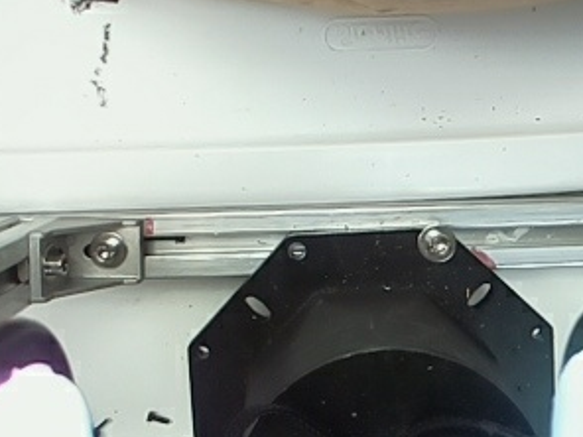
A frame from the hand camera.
The camera depth at the white tray located at x=373, y=105 is 11.3 in.
The estimated depth of the point at x=60, y=310 from the camera is 12.0 in.
The Euclidean distance from the white tray located at x=373, y=105 to the aluminium rail located at x=491, y=231 measures 3.0 in.
The distance from the point at x=60, y=310 to the point at x=194, y=310 is 2.4 in.
